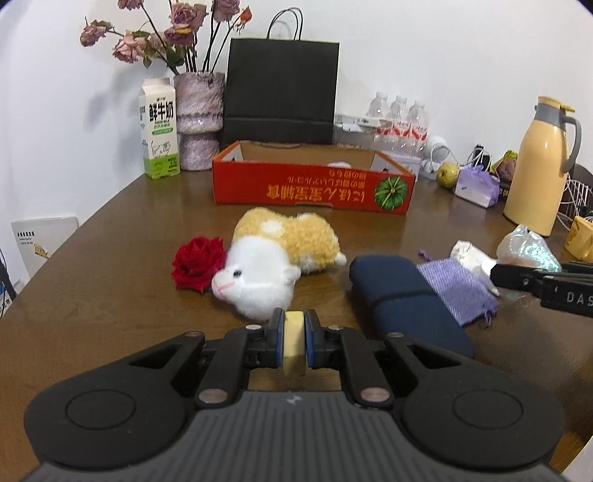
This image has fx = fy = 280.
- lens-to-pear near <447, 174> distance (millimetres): 622
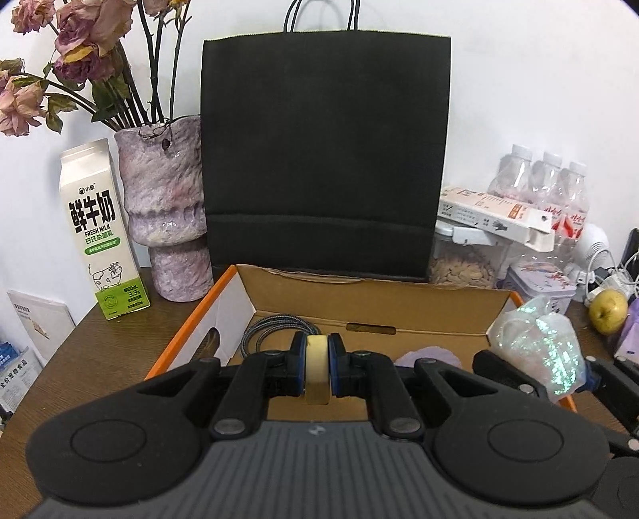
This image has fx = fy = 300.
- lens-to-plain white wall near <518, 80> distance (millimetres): 289
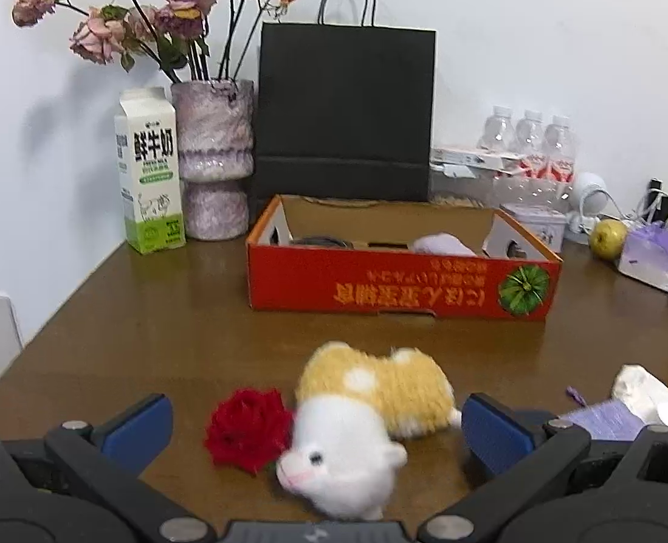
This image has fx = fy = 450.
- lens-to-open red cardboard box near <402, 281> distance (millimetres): 443
